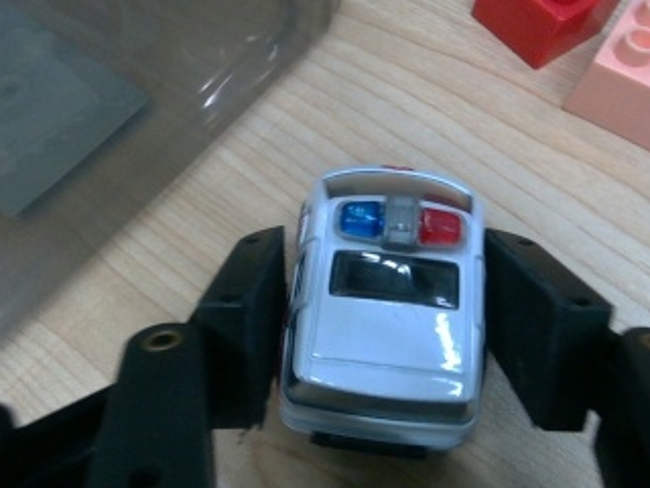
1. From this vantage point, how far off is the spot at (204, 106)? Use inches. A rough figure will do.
roughly 5 in
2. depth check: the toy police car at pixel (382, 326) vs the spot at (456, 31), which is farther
the spot at (456, 31)
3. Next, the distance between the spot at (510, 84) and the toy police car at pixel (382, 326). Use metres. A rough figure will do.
roughly 0.11 m
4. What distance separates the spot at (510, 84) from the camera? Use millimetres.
roughly 136 mm
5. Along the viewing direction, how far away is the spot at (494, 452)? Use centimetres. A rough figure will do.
roughly 10 cm
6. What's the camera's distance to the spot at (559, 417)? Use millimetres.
roughly 69 mm
